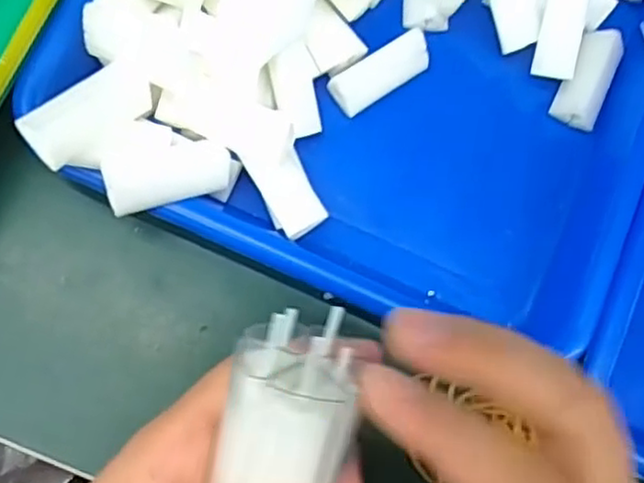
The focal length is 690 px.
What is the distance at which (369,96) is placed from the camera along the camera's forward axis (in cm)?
30.4

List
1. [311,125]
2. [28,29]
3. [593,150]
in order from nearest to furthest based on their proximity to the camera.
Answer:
[28,29]
[311,125]
[593,150]

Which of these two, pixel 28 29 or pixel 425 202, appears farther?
pixel 425 202

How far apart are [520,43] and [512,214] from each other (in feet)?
0.253

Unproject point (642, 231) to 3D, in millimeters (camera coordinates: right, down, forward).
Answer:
(136, -4, 291)

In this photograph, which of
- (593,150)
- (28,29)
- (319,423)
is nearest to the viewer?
(319,423)

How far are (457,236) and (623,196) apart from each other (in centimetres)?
7.2

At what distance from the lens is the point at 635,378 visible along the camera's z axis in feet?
1.025

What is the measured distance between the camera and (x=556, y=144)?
0.322m

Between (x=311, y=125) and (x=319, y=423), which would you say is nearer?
(x=319, y=423)

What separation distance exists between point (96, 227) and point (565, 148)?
0.699 ft

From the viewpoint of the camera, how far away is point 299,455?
0.616 feet

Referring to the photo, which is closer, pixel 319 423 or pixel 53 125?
pixel 319 423

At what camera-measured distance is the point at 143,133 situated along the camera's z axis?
26.3 cm

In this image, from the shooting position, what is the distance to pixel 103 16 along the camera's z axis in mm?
260

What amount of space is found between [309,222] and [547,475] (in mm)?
139

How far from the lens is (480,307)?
0.981 feet

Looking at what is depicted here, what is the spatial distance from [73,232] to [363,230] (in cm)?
12.1

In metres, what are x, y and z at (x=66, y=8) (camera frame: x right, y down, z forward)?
(-0.100, -0.092, 0.271)

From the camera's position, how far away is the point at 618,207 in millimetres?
294

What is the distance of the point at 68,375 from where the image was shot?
277 mm

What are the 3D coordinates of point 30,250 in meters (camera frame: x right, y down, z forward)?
(-0.118, 0.004, 0.280)

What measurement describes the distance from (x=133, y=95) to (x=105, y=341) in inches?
3.89
